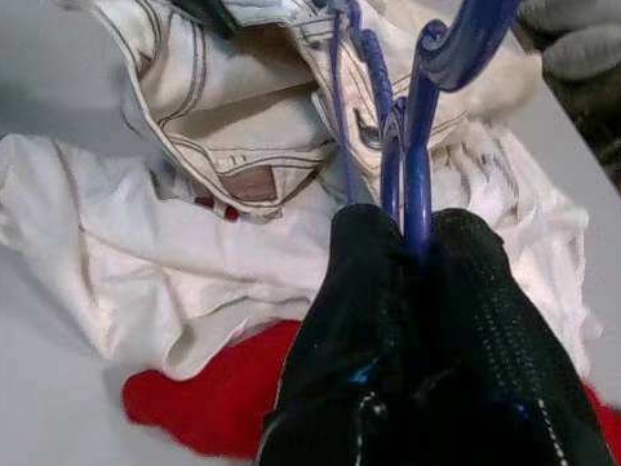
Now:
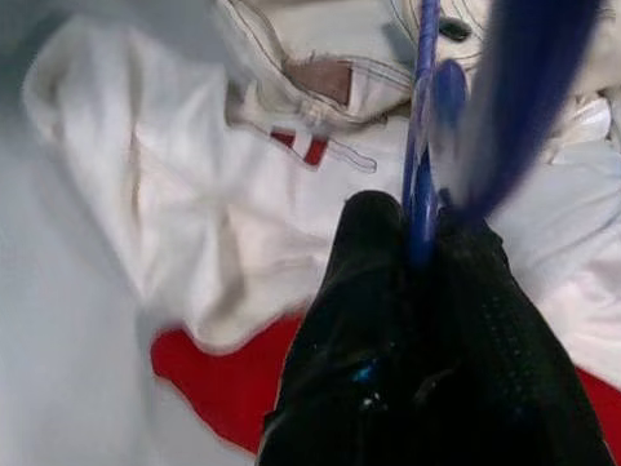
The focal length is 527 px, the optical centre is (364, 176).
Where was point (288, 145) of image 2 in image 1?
[210, 208]
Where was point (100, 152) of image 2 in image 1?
[50, 241]
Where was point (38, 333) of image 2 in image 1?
[15, 406]
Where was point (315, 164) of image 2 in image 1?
[234, 219]
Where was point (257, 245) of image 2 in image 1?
[198, 293]
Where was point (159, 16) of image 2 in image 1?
[77, 126]
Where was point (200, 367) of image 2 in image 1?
[171, 397]
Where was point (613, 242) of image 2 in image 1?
hidden
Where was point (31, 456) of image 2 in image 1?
out of view
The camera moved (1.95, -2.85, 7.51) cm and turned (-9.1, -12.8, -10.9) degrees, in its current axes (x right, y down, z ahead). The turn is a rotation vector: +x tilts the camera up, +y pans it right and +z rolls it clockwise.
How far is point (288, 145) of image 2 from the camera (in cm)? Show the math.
Match in image 1: (210, 208)
Lens distortion: small
With the camera's turn undone = (210, 208) rotated by (9.1, 12.8, 10.9) degrees = (336, 107)
Parallax in x = 336 - 288 = 48 px
Pixels from centre = 336 - 364 = -28 px
Depth = (focal length × move right - pixels from centre × move ahead) / parallax = (527 × 1.95 - (-28) × 7.51) / 48 = (1027.65 - (-210.28)) / 48 = 1237.93 / 48 = 25.8 cm
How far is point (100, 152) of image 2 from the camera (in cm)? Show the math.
Match in image 1: (50, 241)
Lens distortion: small
With the camera's turn undone = (50, 241) rotated by (9.1, 12.8, 10.9) degrees = (194, 111)
Parallax in x = 194 - 100 = 94 px
Pixels from centre = 194 - 364 = -170 px
Depth = (focal length × move right - pixels from centre × move ahead) / parallax = (527 × 1.95 - (-170) × 7.51) / 94 = (1027.65 - (-1276.7)) / 94 = 2304.35 / 94 = 24.5 cm
